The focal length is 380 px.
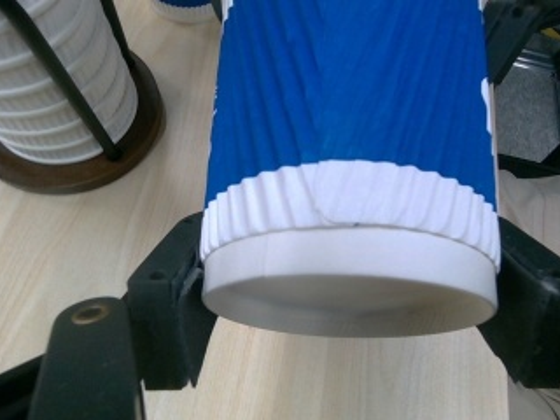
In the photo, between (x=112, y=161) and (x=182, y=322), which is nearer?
(x=182, y=322)

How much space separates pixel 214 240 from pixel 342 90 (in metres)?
0.035

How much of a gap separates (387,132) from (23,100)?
6.48 inches

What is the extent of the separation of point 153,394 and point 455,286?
17.5 centimetres

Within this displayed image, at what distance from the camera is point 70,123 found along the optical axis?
0.186 metres

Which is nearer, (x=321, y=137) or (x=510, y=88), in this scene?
(x=321, y=137)

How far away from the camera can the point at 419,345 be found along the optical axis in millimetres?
211

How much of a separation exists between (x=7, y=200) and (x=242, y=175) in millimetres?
205

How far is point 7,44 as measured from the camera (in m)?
0.138

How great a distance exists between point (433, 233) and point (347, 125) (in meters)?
0.022

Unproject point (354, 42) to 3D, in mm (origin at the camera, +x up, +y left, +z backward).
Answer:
(27, -12, -61)

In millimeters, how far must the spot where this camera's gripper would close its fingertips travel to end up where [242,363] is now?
119

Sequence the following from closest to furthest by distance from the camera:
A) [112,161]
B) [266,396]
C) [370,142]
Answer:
[370,142] < [266,396] < [112,161]

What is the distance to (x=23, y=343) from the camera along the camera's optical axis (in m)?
0.191

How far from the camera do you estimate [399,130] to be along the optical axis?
2.37 inches

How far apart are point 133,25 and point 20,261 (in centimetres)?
17.1

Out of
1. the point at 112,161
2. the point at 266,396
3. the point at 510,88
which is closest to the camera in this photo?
the point at 266,396

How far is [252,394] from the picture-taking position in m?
0.193

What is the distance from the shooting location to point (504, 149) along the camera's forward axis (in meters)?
1.057

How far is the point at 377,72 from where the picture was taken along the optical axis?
0.061m

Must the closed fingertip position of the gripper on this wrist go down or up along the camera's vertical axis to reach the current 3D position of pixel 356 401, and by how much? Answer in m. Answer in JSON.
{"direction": "down", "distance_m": 0.094}

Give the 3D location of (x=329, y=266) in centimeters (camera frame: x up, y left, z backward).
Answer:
(-0.9, -0.8, -5.7)

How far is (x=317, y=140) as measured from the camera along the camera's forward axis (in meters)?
0.060

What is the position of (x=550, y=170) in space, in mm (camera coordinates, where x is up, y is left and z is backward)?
(49, -336, -449)

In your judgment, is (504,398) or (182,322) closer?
(182,322)

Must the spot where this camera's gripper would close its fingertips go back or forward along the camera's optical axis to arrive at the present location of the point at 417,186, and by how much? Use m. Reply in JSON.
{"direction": "back", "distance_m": 0.052}

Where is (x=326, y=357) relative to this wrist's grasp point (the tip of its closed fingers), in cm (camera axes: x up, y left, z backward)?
(-7.3, -0.8, -9.1)
